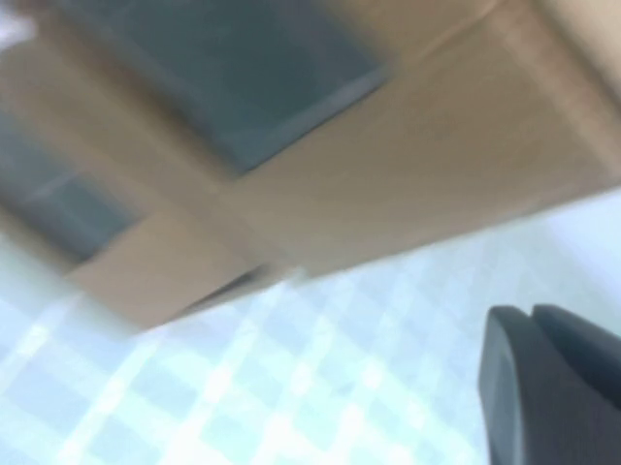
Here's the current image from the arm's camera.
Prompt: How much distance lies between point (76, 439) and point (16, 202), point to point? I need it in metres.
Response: 0.126 m

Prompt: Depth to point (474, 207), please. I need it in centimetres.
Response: 16.3 cm

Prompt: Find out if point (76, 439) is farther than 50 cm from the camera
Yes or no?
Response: No

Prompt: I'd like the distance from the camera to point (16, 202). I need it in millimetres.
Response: 287 mm

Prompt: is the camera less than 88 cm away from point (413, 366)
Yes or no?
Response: Yes

